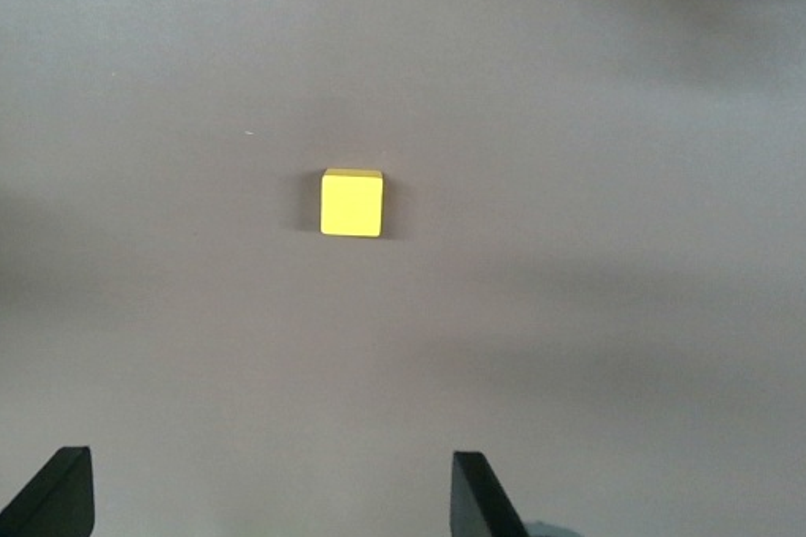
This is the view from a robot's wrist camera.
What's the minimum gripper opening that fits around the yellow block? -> About 2 inches
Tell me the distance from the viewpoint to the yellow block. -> About 20 inches
